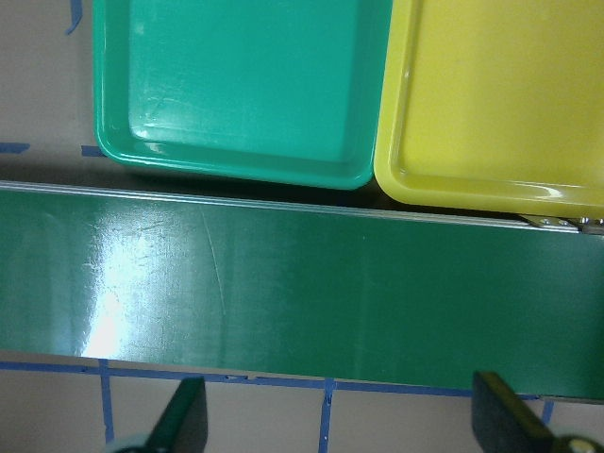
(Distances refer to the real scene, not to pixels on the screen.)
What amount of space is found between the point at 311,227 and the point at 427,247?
0.10 m

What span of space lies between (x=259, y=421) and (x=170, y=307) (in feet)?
0.65

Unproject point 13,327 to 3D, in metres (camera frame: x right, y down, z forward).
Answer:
(-0.255, 0.089, 0.384)

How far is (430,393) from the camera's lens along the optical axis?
47.0 centimetres

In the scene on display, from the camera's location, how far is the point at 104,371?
0.48m

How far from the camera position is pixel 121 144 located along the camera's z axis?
0.39 m

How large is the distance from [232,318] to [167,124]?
0.610 feet

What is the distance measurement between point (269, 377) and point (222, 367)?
99 millimetres

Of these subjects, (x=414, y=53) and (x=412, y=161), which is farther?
(x=412, y=161)

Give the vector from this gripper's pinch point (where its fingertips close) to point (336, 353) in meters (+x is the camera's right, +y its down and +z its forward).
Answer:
(0.016, 0.052, 0.219)

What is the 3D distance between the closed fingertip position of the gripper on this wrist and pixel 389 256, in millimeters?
206

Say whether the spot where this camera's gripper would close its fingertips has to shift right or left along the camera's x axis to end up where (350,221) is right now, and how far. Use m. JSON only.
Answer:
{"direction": "right", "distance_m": 0.025}

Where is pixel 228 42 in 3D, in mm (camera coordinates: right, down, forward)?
(-65, -160, 382)

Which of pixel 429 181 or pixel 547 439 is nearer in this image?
pixel 547 439

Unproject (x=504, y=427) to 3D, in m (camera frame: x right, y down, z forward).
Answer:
(0.056, 0.056, 0.122)

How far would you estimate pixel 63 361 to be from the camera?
18.74 inches

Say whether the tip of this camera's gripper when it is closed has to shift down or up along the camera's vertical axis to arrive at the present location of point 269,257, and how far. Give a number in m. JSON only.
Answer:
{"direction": "up", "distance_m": 0.033}

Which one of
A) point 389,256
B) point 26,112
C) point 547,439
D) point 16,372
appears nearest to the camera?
point 547,439

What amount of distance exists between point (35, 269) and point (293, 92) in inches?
10.53

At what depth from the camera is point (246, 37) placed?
380 millimetres

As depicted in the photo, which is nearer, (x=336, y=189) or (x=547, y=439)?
(x=547, y=439)

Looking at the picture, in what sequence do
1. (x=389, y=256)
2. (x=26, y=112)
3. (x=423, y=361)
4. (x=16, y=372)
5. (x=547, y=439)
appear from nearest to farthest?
(x=547, y=439) < (x=389, y=256) < (x=423, y=361) < (x=26, y=112) < (x=16, y=372)

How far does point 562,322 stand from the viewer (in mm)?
365

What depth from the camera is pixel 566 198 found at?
0.39m

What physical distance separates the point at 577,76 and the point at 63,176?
1.561 feet

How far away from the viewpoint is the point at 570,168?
0.40m

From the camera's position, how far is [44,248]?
364 mm
